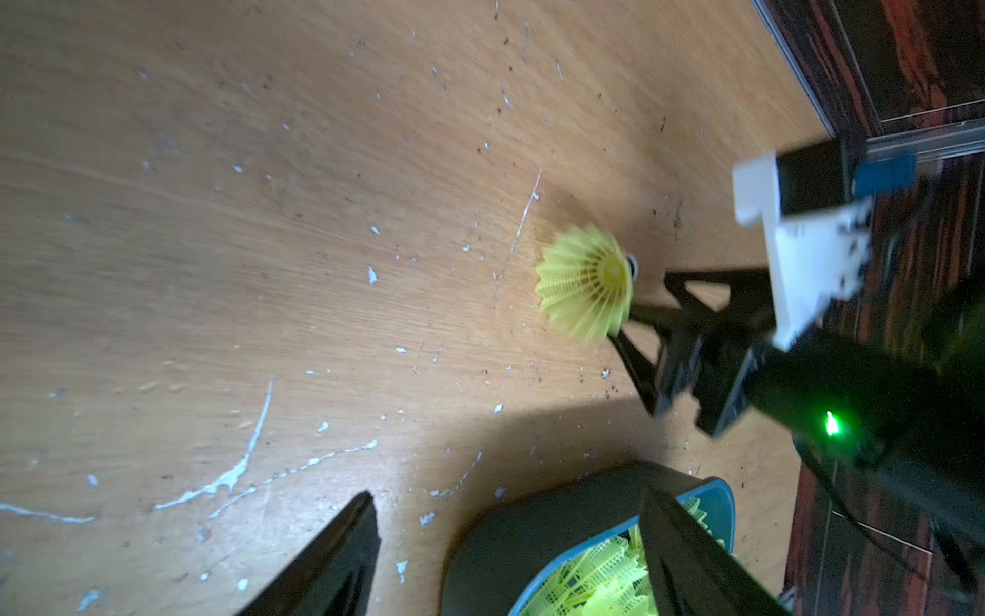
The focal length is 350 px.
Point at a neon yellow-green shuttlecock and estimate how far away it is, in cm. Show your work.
Pixel: (586, 276)
Edge pixels: (538, 293), (631, 273)
Apparent size = sqrt((631 - 538)^2 + (293 - 273)^2) = 95 px
Physical size: about 6.4 cm
Distance = focal length * physical size / apparent size = 350 * 6.4 / 95 = 23.6 cm
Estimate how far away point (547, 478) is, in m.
0.26
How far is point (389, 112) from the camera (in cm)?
17.4
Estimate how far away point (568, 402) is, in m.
0.26
